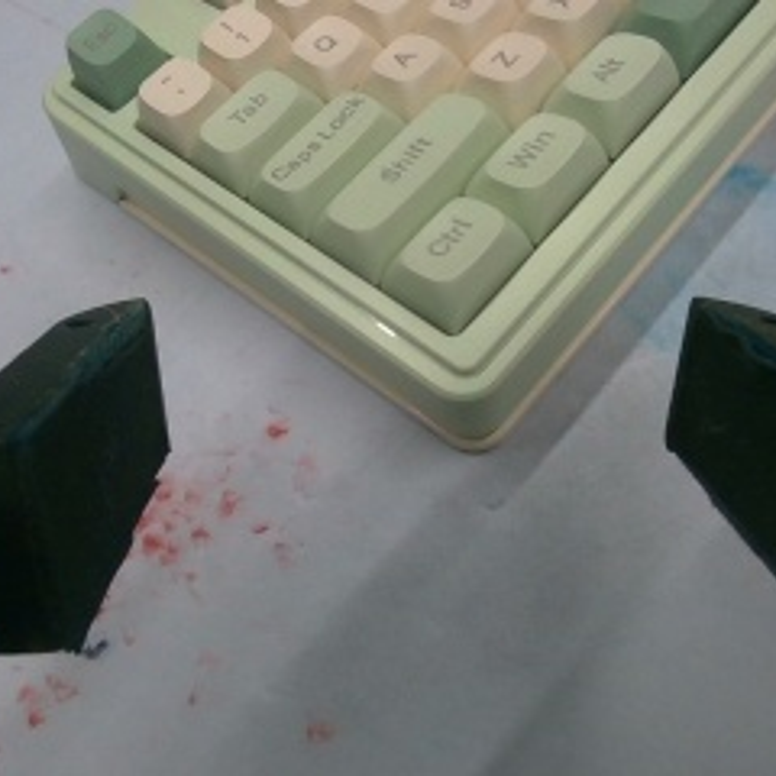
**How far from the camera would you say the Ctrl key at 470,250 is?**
12.0 centimetres.

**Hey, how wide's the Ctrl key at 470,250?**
2.2 centimetres.

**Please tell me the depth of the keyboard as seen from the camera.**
12.9 centimetres.

